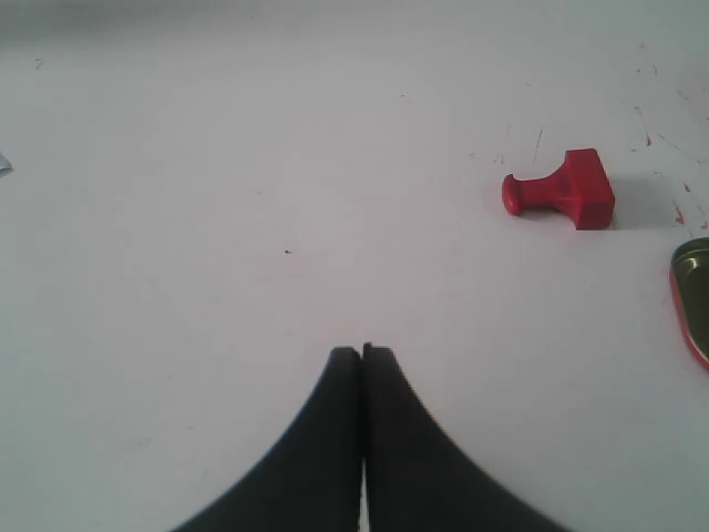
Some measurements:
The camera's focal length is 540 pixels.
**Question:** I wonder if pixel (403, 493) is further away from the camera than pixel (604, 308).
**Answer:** No.

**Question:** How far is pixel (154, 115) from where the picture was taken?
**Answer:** About 37.1 cm from the camera.

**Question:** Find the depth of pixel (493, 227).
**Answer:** Roughly 29.3 cm from the viewpoint.

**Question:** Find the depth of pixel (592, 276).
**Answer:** It's 27.0 cm away.

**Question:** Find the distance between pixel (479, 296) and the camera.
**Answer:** Close to 26.3 cm.

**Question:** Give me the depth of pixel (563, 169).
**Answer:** Pixel (563, 169) sits about 29.9 cm away.

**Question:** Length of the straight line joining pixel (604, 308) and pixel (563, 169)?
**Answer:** roughly 8.2 cm

